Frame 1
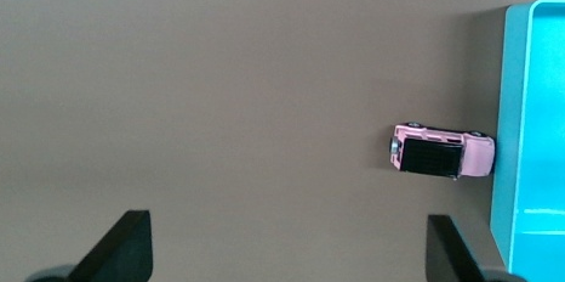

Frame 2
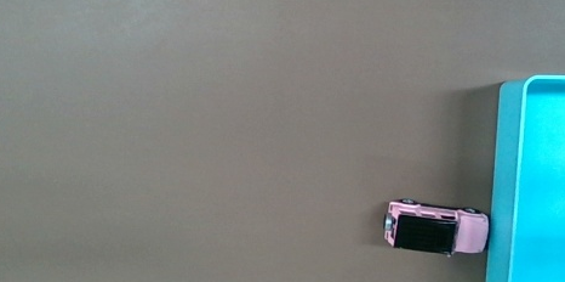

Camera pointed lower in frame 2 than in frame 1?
no
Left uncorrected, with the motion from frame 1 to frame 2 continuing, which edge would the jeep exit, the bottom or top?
bottom
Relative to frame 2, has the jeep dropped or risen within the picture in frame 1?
risen
